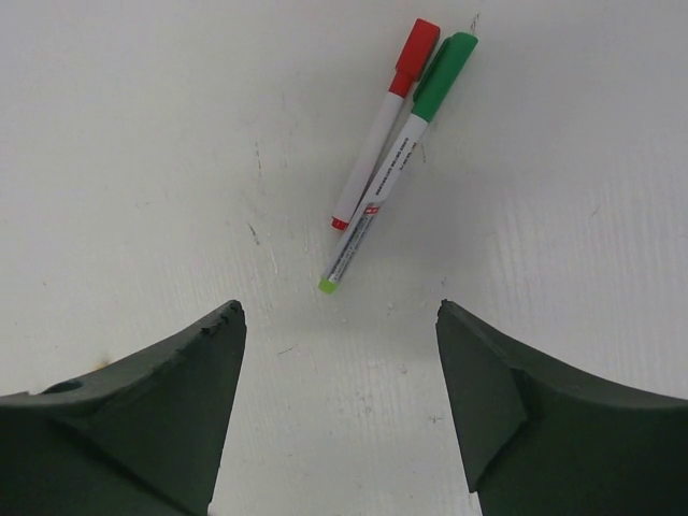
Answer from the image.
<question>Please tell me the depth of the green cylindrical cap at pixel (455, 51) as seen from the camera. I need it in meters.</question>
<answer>0.190 meters.</answer>
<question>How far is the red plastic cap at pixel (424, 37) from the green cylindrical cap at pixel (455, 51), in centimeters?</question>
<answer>1.6 centimeters.</answer>
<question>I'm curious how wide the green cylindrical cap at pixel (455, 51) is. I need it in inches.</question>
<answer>0.5 inches.</answer>
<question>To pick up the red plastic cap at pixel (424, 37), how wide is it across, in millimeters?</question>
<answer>12 millimeters.</answer>
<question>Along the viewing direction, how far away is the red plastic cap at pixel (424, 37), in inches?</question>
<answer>7.5 inches.</answer>
